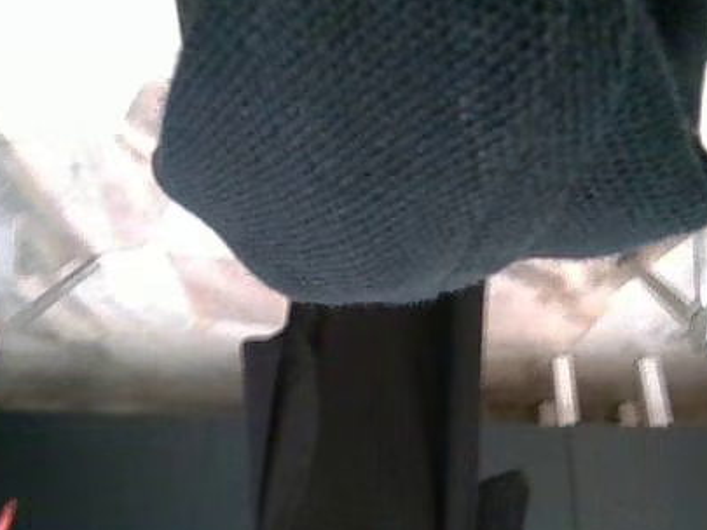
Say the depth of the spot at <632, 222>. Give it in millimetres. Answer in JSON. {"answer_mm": 107}
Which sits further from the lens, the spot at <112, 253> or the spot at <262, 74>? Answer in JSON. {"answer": "spot at <112, 253>"}
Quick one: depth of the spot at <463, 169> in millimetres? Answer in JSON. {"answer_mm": 93}
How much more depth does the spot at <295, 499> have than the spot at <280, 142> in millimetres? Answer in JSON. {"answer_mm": 571}
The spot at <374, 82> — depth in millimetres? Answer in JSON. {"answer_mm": 88}
